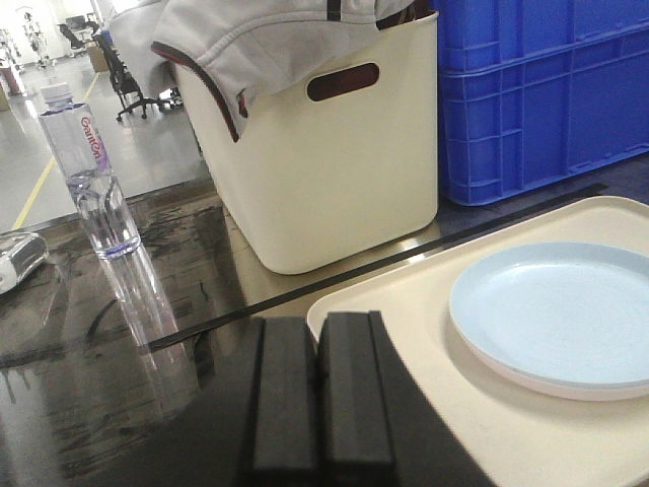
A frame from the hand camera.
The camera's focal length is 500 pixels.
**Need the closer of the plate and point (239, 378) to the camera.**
point (239, 378)

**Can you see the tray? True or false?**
true

